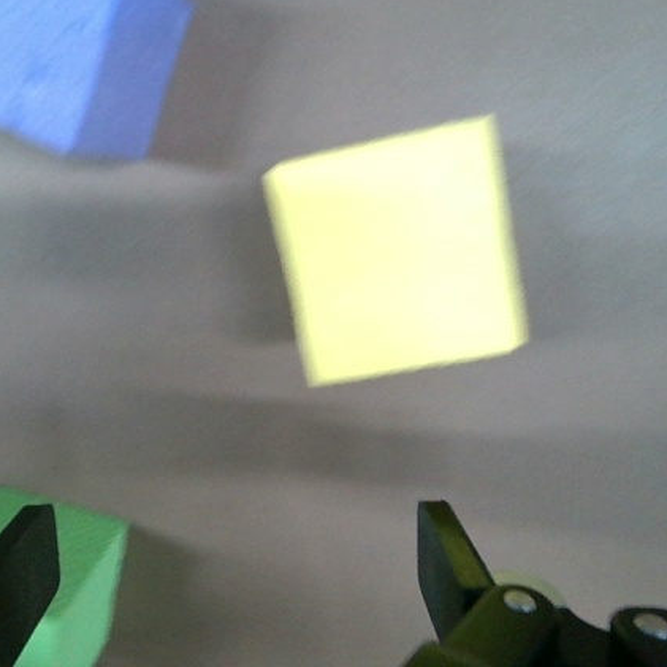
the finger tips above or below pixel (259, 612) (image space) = above
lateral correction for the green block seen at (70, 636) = left
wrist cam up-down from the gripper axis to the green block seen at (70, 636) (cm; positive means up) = -6.8
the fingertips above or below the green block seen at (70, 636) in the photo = above
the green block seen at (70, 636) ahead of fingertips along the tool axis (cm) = 4.3
